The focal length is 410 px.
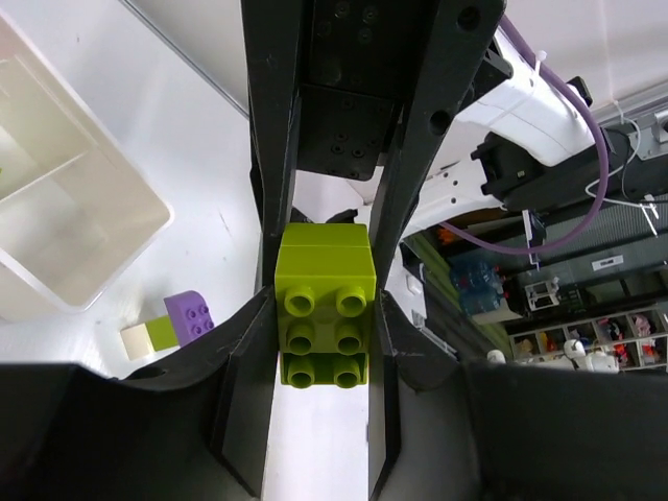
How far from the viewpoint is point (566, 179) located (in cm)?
42.3

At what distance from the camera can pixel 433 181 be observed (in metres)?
0.523

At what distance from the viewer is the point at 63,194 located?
1.296 ft

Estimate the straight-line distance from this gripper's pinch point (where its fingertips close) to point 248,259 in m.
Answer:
0.469

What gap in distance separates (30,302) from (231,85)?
0.542 meters

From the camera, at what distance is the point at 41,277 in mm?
359

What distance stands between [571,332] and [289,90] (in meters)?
5.427

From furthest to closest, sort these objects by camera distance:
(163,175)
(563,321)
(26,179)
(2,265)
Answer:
(563,321) > (163,175) > (26,179) > (2,265)

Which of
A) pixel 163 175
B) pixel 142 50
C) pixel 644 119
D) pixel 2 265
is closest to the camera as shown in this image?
pixel 2 265

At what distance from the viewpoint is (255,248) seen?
623mm

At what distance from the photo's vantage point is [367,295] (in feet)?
0.433

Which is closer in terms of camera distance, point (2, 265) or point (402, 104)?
point (402, 104)

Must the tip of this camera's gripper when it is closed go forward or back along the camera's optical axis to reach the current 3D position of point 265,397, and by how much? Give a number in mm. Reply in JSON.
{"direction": "back", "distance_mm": 30}

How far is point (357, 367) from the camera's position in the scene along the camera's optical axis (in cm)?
14.2

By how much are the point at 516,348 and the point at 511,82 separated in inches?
211.54

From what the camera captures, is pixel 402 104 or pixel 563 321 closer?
pixel 402 104

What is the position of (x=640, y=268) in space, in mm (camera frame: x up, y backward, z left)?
(-156, -4357, -3291)

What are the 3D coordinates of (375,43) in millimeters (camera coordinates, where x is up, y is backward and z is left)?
(77, -149, -15)

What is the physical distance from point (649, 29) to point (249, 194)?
69.3 centimetres

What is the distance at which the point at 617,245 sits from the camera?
4.365 meters

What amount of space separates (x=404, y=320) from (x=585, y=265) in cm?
525.9

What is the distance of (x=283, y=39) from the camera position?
0.134 meters

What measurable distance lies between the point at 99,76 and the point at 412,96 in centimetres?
47.8

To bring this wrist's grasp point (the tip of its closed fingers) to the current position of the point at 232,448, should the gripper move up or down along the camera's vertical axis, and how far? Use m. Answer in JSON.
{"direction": "down", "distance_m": 0.023}

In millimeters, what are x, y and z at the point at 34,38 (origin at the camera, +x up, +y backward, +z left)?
(227, -427, 315)

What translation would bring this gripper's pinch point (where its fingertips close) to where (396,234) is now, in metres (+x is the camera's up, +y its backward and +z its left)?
(0.024, -0.008, -0.030)

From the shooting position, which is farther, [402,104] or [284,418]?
[284,418]
